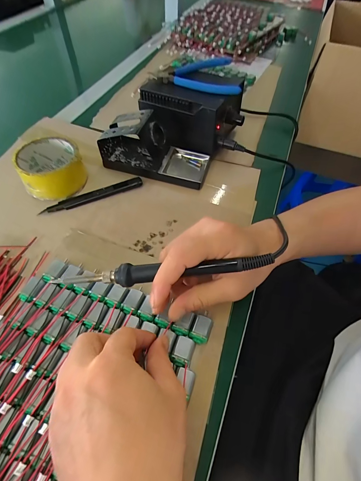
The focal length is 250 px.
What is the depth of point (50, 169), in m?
0.346
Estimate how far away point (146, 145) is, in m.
0.356
